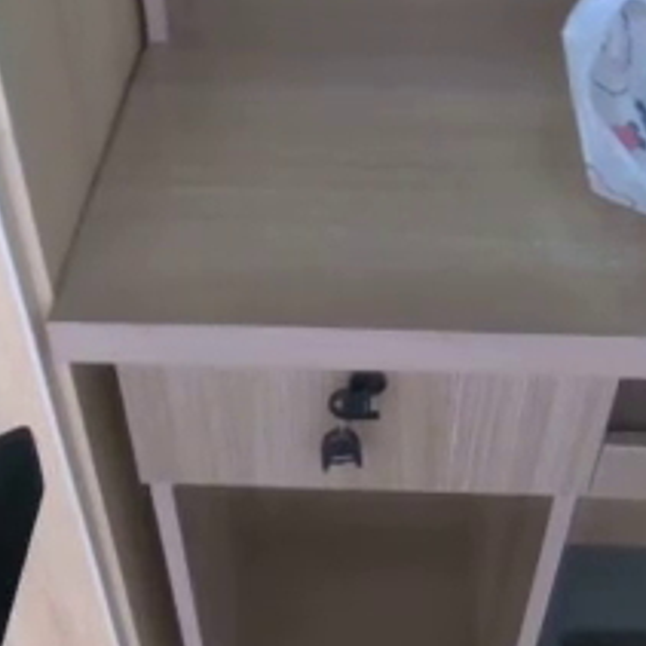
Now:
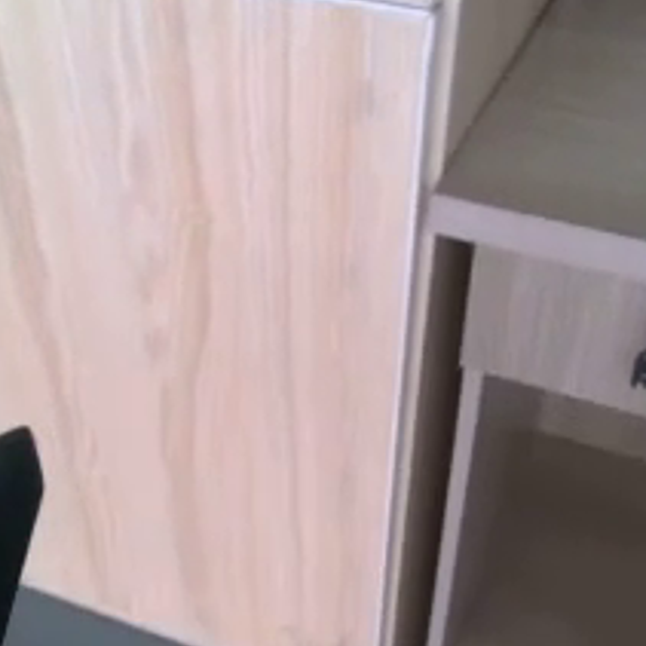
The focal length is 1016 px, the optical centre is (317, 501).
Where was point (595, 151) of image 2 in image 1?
[220, 226]
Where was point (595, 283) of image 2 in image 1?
[255, 375]
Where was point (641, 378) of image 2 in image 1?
[332, 459]
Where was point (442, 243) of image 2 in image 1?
[78, 369]
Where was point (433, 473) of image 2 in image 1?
[154, 580]
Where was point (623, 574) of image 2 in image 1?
[384, 600]
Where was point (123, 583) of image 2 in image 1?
out of view
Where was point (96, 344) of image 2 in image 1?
out of view
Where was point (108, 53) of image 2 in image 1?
out of view
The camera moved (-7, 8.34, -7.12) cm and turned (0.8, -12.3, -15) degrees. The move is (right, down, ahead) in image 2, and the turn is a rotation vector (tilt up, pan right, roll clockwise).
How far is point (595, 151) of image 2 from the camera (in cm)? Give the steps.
Same point in image 1: (220, 226)
Lens distortion: small
Corrected for the turn = (220, 226) rotated by (-0.8, 12.3, 15) degrees = (510, 251)
Disparity in y = 251 - 151 = 100 px
Pixels from centre = 251 - 501 = -250 px
Depth = (focal length * move down - pixels from centre * move ahead) / disparity = (1016 * 8.34 - (-250) * (-7.12)) / 100 = (8473.44 - 1780) / 100 = 6693.44 / 100 = 66.9 cm
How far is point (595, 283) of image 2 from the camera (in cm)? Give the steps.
Same point in image 1: (255, 375)
Lens distortion: small
Corrected for the turn = (255, 375) rotated by (-0.8, 12.3, 15) degrees = (505, 405)
Disparity in y = 405 - 283 = 122 px
Pixels from centre = 405 - 501 = -96 px
Depth = (focal length * move down - pixels from centre * move ahead) / disparity = (1016 * 8.34 - (-96) * (-7.12)) / 122 = (8473.44 - 683.52) / 122 = 7789.92 / 122 = 63.9 cm
